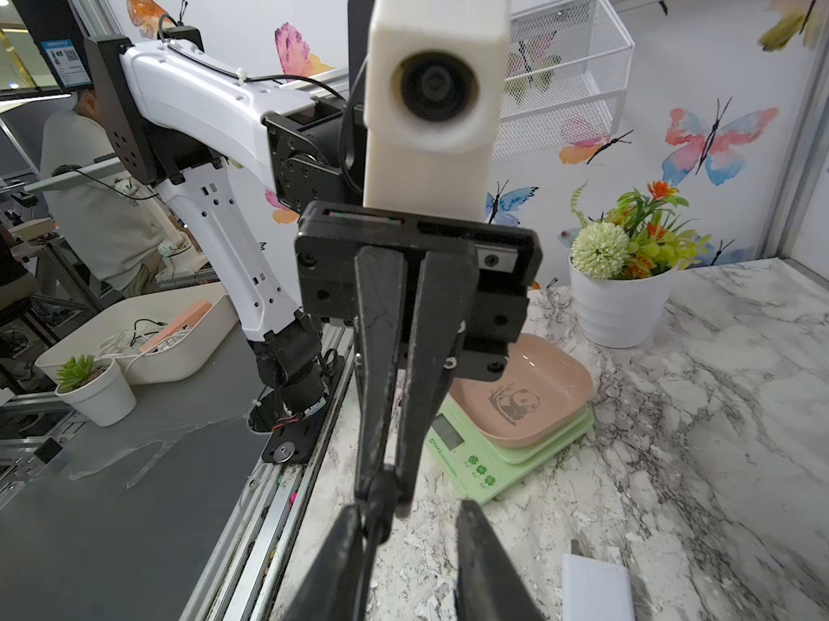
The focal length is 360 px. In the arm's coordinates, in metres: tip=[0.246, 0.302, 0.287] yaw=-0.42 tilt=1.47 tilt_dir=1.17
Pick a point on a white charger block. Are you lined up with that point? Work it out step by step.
White charger block: pixel (599, 618)
Spot straight below the gripper: (401, 525)
Error right in the image: about 0.103 m
Error up in the image: about 0.067 m, ignoring height (the point only appears below the landing spot because of the viewpoint)
Image right, in the arm's axes = (cos(yaw), sin(yaw)) = (cos(-0.42), sin(-0.42)) = (0.913, -0.408)
Image up, in the arm's axes = (-sin(yaw), cos(yaw)) = (0.408, 0.913)
Move = error right * image right + error up * image up = 0.103 * (0.913, -0.408) + 0.067 * (0.408, 0.913) = (0.121, 0.019) m
Target = tip + move = (0.246, 0.302) + (0.121, 0.019) = (0.367, 0.321) m
Length of the move = sqrt(0.121^2 + 0.019^2) = 0.122 m
Lined up (within 0.02 m)? 0.122 >= 0.02, so no
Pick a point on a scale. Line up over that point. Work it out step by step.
Scale: pixel (484, 468)
Spot straight below the gripper: (401, 525)
Error right in the image: about 0.041 m
Error up in the image: about 0.200 m
Image right, in the arm's axes = (cos(yaw), sin(yaw)) = (cos(-0.42), sin(-0.42)) = (0.913, -0.408)
Image up, in the arm's axes = (-sin(yaw), cos(yaw)) = (0.408, 0.913)
Move = error right * image right + error up * image up = 0.041 * (0.913, -0.408) + 0.200 * (0.408, 0.913) = (0.119, 0.166) m
Target = tip + move = (0.246, 0.302) + (0.119, 0.166) = (0.365, 0.468) m
Length of the move = sqrt(0.119^2 + 0.166^2) = 0.204 m
Lined up before moving (within 0.02 m)? 0.204 >= 0.02, so no
